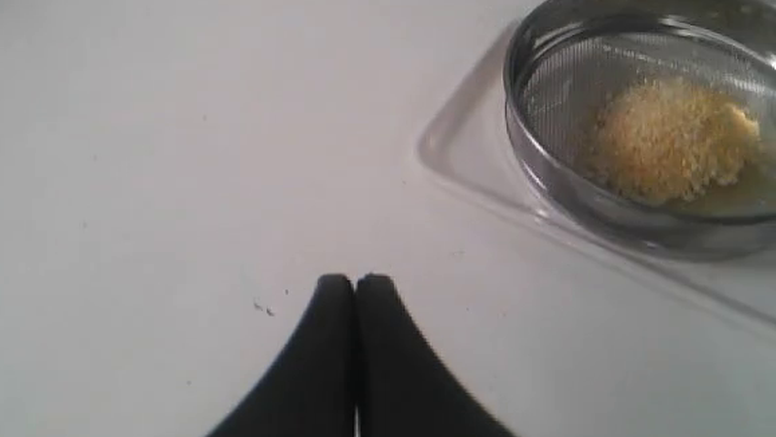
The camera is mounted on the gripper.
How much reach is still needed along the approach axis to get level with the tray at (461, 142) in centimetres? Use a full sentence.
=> The remaining forward travel before the fingers are even with the tray is 32.0 centimeters.
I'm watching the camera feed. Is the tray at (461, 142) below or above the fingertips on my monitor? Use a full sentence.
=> In the image, the tray at (461, 142) is above the fingertips.
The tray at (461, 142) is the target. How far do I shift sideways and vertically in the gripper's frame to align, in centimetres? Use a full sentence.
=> The alignment correction needed for the tray at (461, 142) in gripper coordinates is 7.8 centimeters to the right and 8.2 centimeters down.
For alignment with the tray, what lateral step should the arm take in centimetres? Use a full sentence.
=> Relative to the jaws, the side-to-side position of the tray is 7.8 centimeters to the right.
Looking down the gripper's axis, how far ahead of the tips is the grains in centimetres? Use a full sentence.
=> Projected onto the approach axis, the distance from the fingertips to the grains comes to 28.1 centimeters.
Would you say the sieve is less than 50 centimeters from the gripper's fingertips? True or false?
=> true
